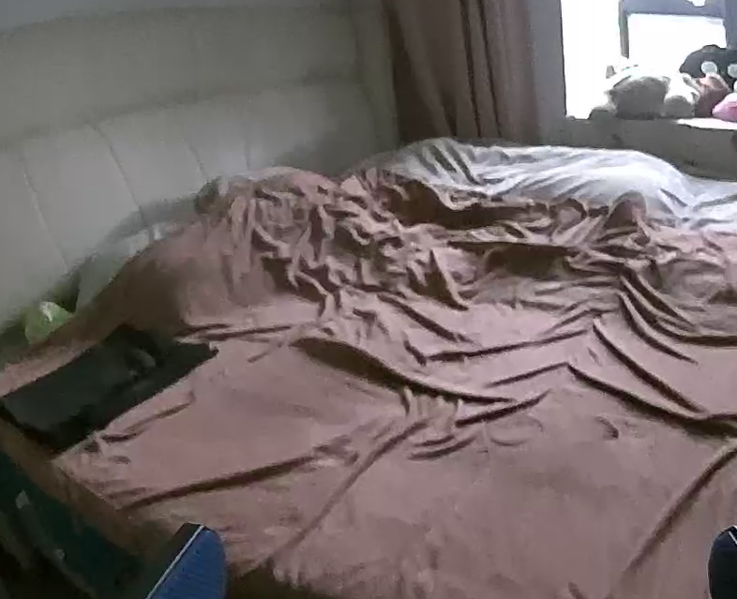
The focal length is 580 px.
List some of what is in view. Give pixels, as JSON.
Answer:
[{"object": "black garment", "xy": [99, 380]}]

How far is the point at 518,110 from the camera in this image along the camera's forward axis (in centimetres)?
173.1

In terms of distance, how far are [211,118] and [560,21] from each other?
1.040 m

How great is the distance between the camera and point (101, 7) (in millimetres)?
1165

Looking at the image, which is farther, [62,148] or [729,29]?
[729,29]

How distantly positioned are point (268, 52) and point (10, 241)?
3.055 feet

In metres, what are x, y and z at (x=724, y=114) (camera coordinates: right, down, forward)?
(1.071, -0.617, 1.574)

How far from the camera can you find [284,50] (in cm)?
165.9

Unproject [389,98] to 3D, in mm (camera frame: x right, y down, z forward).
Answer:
(52, -660, 1901)

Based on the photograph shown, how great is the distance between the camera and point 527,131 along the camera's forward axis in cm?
176.3

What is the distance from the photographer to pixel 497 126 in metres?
1.767

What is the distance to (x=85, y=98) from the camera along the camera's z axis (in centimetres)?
115.1

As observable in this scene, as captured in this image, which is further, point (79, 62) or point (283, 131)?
point (283, 131)

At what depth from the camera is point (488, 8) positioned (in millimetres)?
1627

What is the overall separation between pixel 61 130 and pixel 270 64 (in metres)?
0.695

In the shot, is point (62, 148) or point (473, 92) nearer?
point (62, 148)

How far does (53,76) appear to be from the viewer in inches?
42.58

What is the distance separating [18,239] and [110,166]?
270mm
